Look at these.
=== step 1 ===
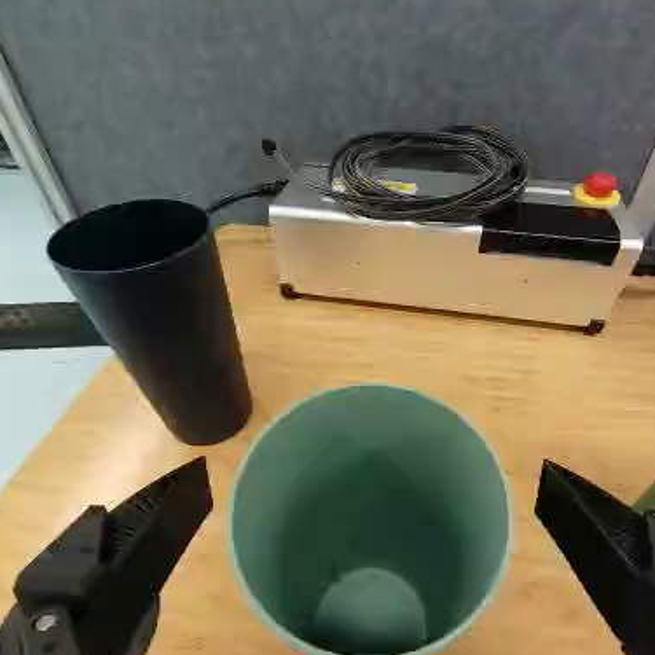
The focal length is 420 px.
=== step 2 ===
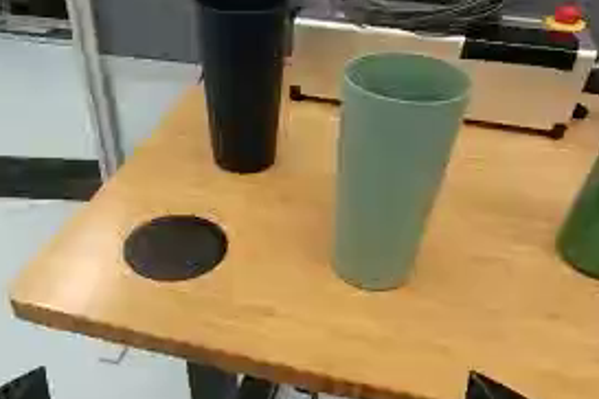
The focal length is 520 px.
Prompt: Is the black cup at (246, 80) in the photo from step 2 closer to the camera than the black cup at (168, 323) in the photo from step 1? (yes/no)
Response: no

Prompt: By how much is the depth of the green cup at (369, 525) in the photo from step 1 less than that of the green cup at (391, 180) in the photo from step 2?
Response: 13.2cm

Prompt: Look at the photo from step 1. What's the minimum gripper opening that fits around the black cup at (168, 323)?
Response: 7.8cm

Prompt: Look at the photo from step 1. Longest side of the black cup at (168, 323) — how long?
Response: 17.6cm

